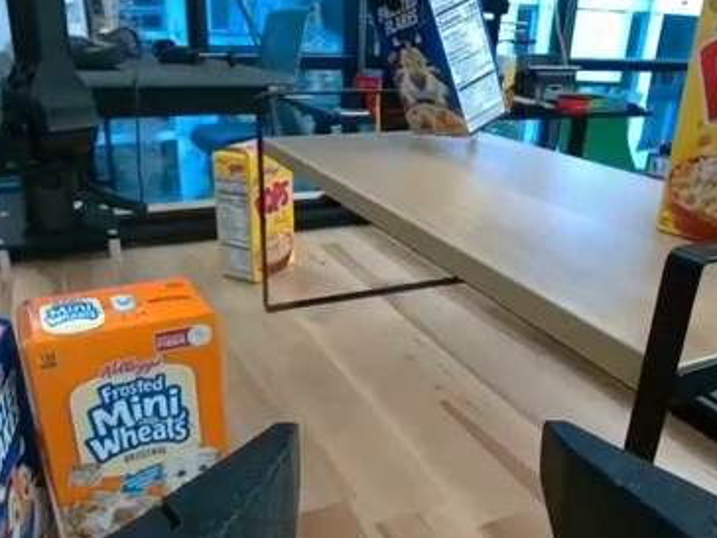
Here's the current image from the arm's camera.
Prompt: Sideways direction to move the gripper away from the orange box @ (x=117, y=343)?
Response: Right.

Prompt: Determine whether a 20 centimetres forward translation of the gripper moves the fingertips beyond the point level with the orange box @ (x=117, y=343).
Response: Yep.

